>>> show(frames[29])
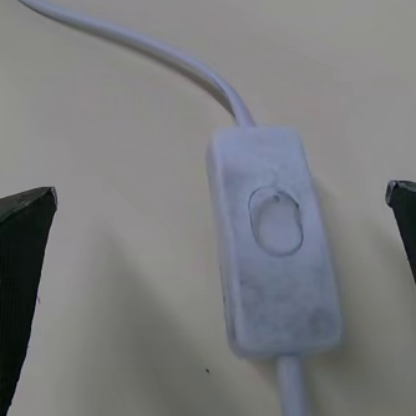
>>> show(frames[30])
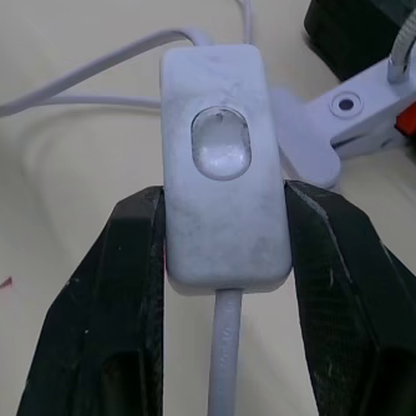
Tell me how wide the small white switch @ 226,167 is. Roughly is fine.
I'd say 1 cm.
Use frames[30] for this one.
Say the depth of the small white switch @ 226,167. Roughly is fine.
It's roughly 10 cm from the lens.
